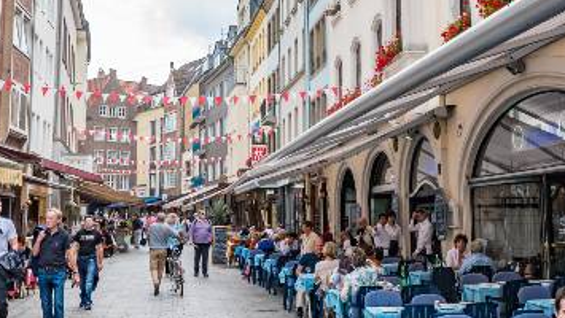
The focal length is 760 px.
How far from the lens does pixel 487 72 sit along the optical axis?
13168 mm

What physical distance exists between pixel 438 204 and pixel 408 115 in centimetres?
270

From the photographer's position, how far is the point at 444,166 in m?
15.5

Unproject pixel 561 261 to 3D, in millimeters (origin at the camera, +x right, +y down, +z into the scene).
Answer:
(4628, 1701, 12436)

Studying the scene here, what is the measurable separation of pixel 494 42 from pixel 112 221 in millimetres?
48129

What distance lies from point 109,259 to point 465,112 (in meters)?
21.5

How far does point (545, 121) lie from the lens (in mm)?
12262

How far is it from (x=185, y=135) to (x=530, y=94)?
6226 centimetres

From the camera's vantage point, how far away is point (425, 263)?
1437cm

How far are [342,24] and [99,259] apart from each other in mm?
10557

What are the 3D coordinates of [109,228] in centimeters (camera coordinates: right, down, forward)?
(-953, 381, 4225)

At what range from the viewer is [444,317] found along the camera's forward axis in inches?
255

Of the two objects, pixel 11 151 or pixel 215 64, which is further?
pixel 215 64

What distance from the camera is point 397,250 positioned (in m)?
18.3

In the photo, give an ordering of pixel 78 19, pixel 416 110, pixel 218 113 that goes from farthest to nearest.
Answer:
pixel 218 113 > pixel 78 19 > pixel 416 110

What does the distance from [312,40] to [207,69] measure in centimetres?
3717

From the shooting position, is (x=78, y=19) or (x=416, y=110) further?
(x=78, y=19)

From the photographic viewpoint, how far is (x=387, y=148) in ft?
63.6

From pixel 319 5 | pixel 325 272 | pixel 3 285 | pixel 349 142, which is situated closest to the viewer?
pixel 3 285

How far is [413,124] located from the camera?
16.2 m

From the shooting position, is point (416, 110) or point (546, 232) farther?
point (416, 110)

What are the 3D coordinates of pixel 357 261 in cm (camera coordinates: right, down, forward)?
(118, 161, 1188)

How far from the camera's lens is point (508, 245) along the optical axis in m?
14.2
